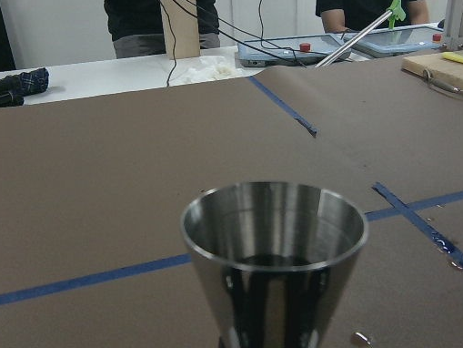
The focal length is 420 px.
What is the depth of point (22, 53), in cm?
227.2
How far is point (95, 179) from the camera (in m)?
0.40
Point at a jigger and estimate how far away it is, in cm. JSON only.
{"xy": [274, 247], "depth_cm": 13.7}
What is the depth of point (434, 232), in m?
0.30
